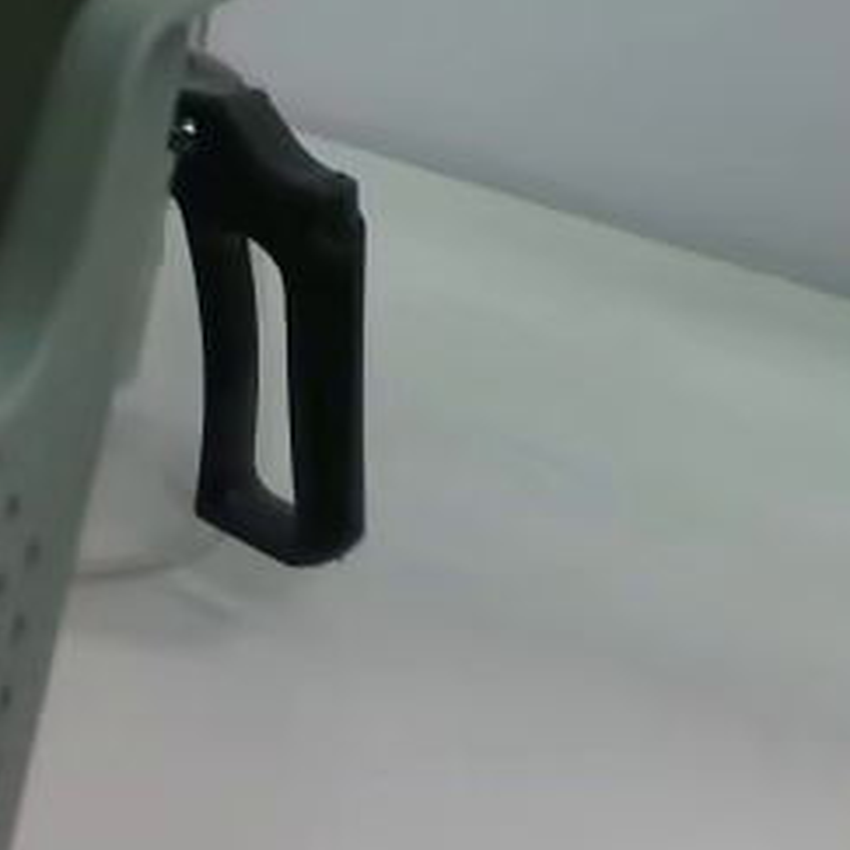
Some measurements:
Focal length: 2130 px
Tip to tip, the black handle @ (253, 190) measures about 10.4 centimetres.
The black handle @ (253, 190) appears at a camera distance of 46.8 centimetres.
